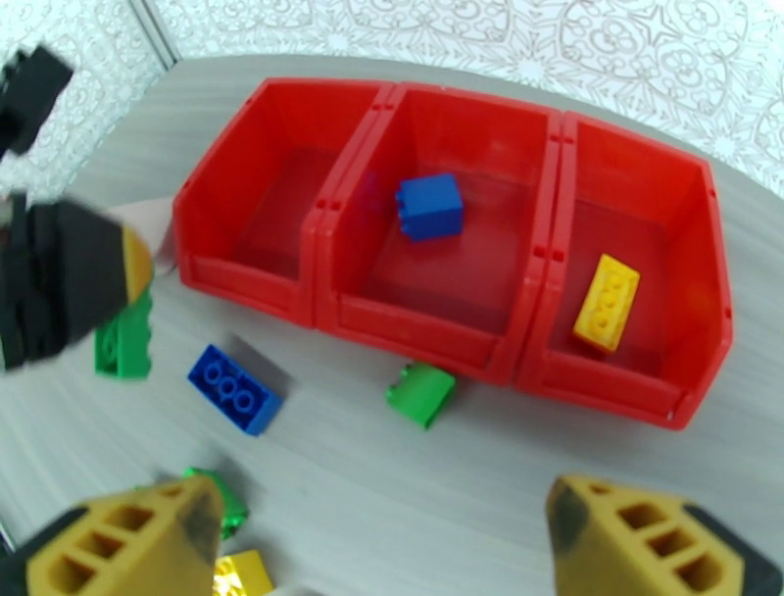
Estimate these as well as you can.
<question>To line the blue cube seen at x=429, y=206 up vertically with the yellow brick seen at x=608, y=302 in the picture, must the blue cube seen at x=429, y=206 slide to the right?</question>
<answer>yes</answer>
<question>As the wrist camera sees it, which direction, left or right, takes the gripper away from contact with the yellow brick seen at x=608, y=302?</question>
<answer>left</answer>
